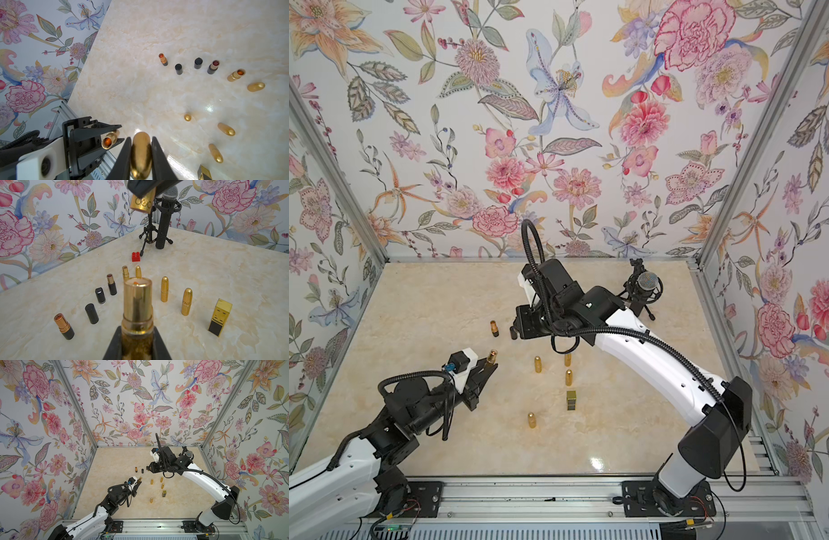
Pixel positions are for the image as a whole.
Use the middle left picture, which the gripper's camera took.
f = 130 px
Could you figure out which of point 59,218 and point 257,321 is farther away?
Point 59,218.

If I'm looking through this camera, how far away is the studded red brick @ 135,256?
~50.3 cm.

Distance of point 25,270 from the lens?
~46.9 cm.

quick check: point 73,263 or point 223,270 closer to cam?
Point 223,270.

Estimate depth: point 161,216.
~48.9 cm.

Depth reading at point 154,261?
~50.5 cm.

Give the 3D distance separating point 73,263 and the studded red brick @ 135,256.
~26.2 cm.

